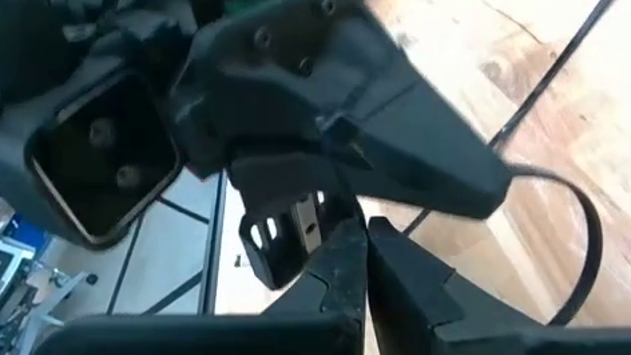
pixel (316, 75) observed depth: 12 cm
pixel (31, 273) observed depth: 284 cm
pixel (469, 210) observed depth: 10 cm
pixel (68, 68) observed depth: 12 cm
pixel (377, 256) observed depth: 9 cm
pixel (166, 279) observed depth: 217 cm
